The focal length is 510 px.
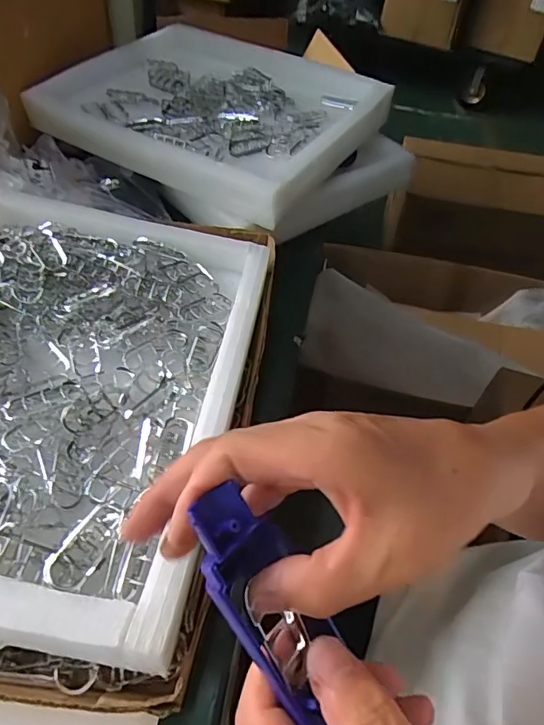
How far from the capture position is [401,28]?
2.124 metres

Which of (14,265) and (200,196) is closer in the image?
(14,265)

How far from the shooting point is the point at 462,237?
1.595 meters

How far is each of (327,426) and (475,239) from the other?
5.242 ft

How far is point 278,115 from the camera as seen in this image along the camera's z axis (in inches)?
23.24

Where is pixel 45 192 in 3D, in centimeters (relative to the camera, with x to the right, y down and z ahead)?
(-21.9, -16.5, 48.6)

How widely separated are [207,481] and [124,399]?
0.169 meters

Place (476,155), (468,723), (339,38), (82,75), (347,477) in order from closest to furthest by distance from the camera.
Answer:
(347,477)
(468,723)
(82,75)
(476,155)
(339,38)

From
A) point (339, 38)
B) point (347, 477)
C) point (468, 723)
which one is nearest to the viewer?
point (347, 477)

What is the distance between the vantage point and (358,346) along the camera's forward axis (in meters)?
0.932

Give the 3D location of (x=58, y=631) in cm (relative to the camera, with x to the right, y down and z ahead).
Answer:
(-10.3, 13.0, 24.4)

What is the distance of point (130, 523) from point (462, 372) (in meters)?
0.815

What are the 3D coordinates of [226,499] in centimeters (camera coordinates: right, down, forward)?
(-1.9, 5.8, 21.2)

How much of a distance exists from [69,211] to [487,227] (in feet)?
4.710

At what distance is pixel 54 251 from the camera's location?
0.426 metres

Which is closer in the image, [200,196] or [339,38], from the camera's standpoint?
[200,196]

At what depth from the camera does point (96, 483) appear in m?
0.314

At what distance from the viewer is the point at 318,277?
3.111 feet

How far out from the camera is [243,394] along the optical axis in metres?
0.406

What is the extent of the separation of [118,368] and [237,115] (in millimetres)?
365

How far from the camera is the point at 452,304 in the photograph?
117.5 cm

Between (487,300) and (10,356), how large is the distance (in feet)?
3.447

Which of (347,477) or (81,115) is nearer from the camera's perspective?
(347,477)
